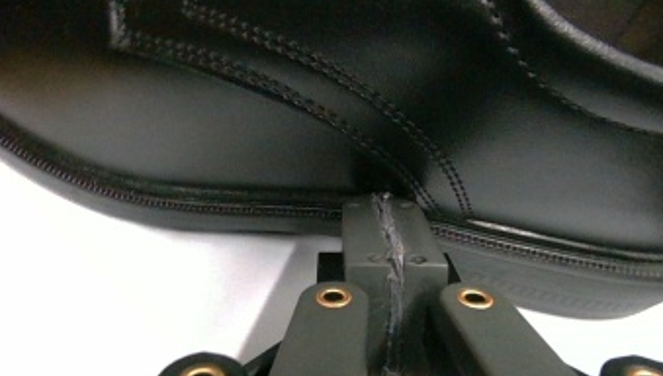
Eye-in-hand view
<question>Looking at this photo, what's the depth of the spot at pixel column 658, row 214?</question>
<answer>114 mm.</answer>
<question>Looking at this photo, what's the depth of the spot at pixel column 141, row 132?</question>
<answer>123 mm.</answer>
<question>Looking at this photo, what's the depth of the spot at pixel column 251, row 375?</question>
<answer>62 mm.</answer>
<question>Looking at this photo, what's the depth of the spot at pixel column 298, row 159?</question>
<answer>119 mm.</answer>
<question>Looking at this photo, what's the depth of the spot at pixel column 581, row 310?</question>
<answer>144 mm.</answer>
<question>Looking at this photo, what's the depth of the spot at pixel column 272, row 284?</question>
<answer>138 mm.</answer>
